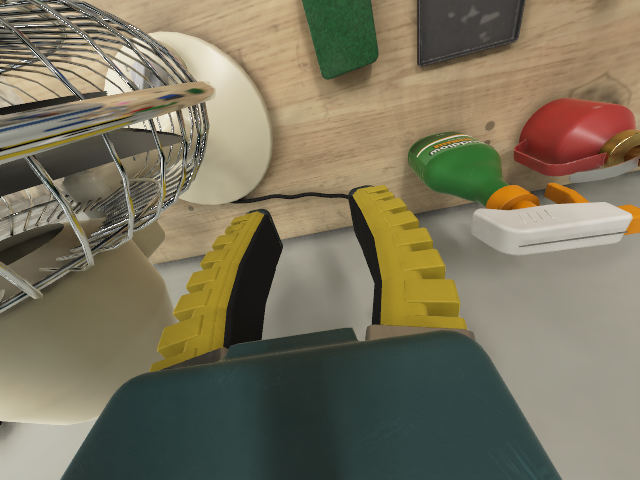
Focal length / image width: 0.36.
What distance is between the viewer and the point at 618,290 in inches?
9.53

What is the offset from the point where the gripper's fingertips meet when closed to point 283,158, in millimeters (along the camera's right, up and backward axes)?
(-49, 110, -223)

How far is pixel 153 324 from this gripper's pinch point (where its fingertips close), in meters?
0.117

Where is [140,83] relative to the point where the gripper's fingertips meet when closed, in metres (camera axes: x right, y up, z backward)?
(-0.180, 0.152, -0.116)

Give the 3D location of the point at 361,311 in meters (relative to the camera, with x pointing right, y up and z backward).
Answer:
(0.048, -0.083, -0.289)

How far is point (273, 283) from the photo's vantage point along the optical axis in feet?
1.188

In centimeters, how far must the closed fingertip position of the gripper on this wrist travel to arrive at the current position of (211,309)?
7.3

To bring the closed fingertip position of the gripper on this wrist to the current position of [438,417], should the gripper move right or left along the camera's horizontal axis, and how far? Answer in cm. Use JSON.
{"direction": "right", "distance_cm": 2.1}

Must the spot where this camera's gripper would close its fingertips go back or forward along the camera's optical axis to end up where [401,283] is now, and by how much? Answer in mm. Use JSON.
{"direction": "back", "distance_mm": 68}

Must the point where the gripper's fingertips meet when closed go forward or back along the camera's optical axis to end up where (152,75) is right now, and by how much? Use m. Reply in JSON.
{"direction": "forward", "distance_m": 0.121}

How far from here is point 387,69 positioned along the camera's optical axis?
303 millimetres

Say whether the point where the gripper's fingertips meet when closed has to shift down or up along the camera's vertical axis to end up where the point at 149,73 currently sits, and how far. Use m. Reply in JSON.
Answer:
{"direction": "up", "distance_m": 0.164}

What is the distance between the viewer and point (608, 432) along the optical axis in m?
0.167

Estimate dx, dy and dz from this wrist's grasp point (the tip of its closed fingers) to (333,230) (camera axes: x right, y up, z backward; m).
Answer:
(0.028, 0.008, -0.300)

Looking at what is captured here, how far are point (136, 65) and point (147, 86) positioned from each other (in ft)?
0.063

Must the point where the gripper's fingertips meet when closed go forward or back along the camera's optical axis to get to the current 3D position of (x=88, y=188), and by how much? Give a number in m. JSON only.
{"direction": "forward", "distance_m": 0.036}

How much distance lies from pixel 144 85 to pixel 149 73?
13 millimetres

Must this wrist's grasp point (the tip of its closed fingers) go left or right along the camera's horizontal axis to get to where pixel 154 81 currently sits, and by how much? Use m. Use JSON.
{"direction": "left", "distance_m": 0.171}

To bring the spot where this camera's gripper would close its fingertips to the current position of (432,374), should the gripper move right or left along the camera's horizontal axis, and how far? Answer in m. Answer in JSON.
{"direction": "right", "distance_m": 0.022}

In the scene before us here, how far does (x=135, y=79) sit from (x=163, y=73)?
29 mm
